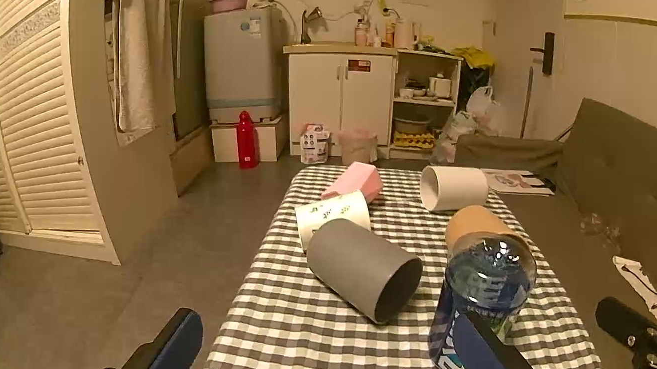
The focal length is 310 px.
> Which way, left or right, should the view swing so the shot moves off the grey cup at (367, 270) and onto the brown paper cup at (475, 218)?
right
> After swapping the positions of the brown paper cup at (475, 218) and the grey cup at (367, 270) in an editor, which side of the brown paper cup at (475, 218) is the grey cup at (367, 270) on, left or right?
right
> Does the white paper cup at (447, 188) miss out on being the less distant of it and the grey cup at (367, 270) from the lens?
yes
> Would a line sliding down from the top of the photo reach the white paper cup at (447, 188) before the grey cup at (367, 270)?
yes
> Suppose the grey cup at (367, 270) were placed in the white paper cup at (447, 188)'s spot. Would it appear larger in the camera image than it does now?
no
